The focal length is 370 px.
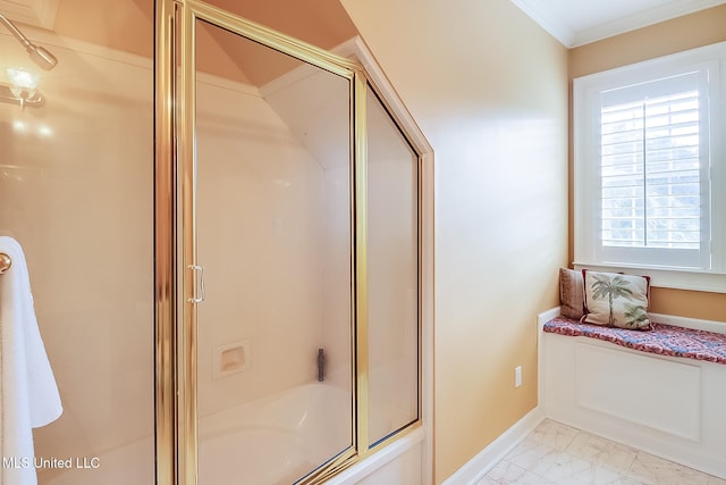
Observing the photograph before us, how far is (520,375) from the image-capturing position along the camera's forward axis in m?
2.30

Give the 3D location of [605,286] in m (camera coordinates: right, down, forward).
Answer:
(1.67, 0.31, 2.54)

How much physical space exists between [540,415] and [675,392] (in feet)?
2.52

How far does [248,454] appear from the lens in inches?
71.9

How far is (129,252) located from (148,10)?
88 cm

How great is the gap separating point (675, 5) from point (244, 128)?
285cm

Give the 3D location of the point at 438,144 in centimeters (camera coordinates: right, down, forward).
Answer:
(35, -46, 172)

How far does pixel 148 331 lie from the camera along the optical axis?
1.33 meters

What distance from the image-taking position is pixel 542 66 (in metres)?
2.54

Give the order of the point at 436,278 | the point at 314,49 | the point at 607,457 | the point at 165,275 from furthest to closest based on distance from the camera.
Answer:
the point at 607,457, the point at 436,278, the point at 314,49, the point at 165,275

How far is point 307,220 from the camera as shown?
85.1 inches

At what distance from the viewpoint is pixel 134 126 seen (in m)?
1.43

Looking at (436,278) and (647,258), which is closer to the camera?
(436,278)

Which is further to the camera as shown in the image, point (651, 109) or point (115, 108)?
point (651, 109)

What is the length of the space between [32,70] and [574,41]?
10.9 ft

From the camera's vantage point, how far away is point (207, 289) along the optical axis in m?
1.86

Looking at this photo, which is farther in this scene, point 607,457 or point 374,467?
point 607,457

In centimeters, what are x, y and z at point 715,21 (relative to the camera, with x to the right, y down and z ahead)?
(222, -139, 232)

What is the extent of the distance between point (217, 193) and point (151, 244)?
1.99 feet

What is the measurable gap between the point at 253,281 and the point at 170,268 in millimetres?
898

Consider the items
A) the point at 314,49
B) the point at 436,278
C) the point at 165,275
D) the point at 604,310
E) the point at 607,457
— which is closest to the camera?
the point at 165,275

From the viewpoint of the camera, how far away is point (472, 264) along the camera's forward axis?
6.33 ft

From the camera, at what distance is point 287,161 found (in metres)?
2.14
